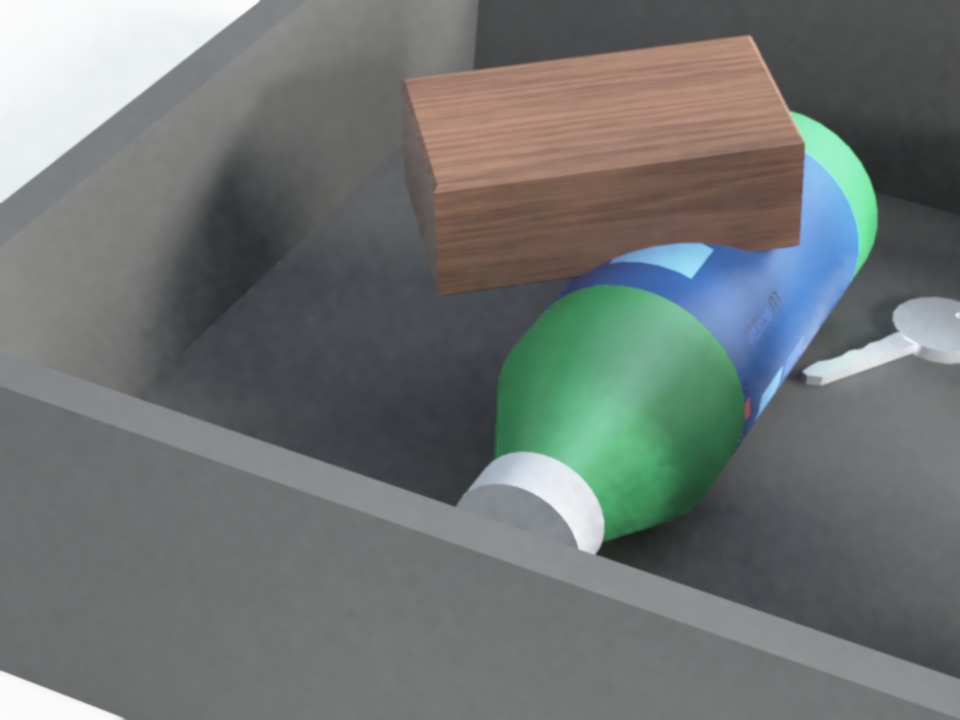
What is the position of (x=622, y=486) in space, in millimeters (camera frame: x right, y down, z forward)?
(31, 27, 569)

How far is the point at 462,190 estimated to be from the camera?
1.938 ft

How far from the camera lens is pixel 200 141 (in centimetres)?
63.2

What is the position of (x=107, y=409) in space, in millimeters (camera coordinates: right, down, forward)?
(-73, 10, 513)

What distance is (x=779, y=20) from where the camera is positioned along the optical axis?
734mm

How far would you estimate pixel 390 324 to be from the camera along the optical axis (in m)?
0.68

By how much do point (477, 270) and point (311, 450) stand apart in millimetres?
62

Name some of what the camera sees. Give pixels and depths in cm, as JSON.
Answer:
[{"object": "block", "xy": [599, 161], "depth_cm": 59.5}]

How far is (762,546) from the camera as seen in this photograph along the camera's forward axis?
60.9 centimetres

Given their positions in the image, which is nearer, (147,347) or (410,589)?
(410,589)

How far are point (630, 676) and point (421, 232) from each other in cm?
17.2

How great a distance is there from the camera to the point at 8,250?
562 millimetres

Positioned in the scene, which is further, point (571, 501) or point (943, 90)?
point (943, 90)

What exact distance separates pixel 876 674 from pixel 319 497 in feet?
0.36

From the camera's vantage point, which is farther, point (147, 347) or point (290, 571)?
point (147, 347)

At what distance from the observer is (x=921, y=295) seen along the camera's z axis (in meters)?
0.70

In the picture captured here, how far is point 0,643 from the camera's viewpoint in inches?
21.88

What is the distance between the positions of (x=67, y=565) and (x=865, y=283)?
262 mm
